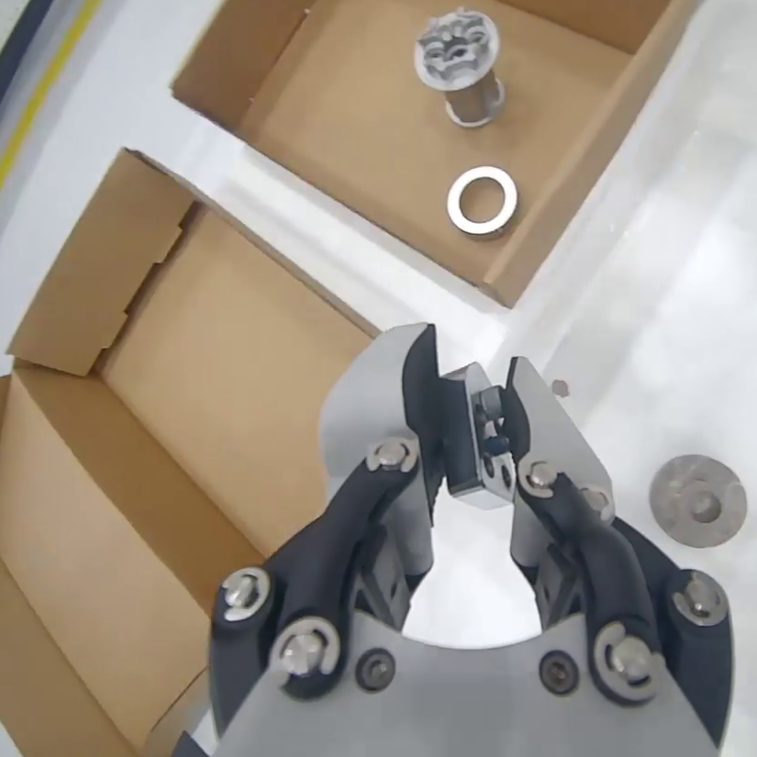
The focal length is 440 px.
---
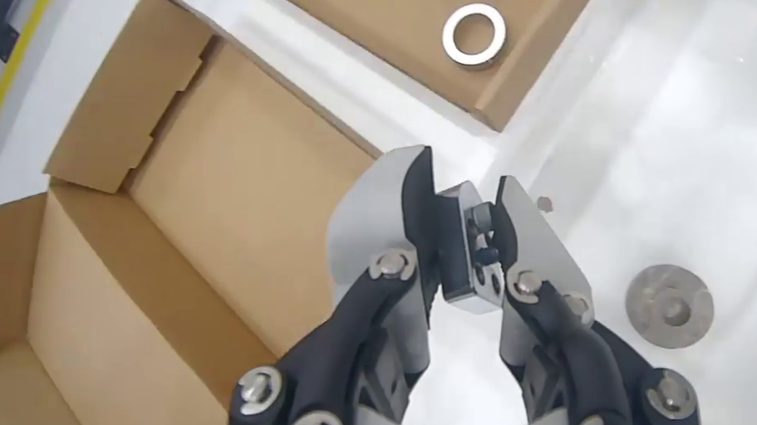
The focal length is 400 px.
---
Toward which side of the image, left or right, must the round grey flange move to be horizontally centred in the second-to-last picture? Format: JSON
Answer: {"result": "left"}
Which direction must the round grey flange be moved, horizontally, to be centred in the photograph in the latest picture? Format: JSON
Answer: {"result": "left"}
